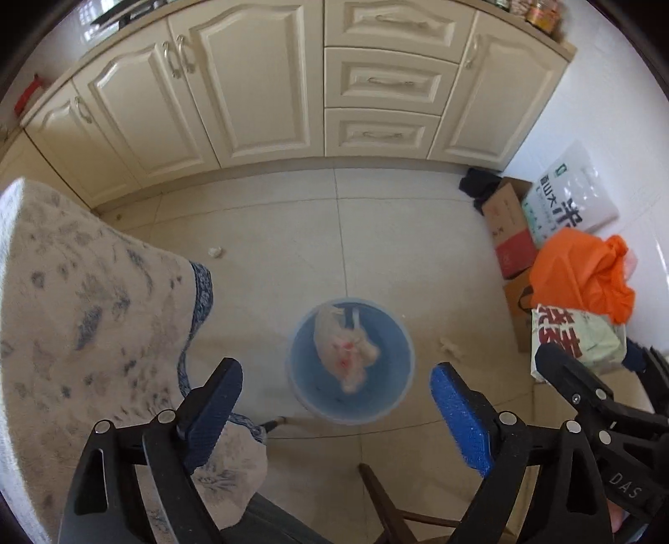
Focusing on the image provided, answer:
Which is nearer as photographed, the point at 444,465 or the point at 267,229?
the point at 444,465

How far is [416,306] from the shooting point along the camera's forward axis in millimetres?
806

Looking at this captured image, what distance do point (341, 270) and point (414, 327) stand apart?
0.288 meters

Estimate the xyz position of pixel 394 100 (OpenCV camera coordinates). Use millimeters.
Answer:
(182, -605, 659)

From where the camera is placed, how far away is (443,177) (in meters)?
0.987

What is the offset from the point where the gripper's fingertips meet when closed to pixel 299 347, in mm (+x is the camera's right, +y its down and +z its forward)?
(-72, 70, 367)

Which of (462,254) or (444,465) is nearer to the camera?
(444,465)

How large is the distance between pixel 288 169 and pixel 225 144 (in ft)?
0.884

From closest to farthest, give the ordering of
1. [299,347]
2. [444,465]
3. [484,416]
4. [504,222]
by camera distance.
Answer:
[484,416] < [299,347] < [444,465] < [504,222]

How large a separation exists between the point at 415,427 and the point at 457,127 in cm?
101.9

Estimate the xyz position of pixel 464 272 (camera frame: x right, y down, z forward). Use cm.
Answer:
(44.8, -7.3, 85.3)

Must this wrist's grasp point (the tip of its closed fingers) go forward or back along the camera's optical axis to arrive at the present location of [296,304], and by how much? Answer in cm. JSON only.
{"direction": "forward", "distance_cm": 66.1}

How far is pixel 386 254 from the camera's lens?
857 millimetres

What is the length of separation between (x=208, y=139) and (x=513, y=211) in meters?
1.081

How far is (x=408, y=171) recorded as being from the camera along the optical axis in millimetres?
984

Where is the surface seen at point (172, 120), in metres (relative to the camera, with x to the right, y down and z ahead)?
(-0.528, -0.554, 0.591)

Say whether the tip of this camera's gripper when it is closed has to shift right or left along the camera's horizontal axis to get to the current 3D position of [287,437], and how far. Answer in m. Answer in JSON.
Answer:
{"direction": "left", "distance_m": 0.140}

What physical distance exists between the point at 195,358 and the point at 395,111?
101.4 centimetres

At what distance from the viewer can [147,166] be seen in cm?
74.0

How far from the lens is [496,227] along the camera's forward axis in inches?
33.57

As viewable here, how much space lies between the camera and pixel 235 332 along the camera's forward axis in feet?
2.478

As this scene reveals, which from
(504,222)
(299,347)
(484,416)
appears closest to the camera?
(484,416)

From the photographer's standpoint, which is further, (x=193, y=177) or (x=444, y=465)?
(x=193, y=177)

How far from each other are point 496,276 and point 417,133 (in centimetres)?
59.6

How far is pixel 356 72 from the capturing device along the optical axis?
1.826ft

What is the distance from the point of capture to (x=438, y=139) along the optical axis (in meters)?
0.814

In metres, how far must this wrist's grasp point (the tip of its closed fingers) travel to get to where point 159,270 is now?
0.189
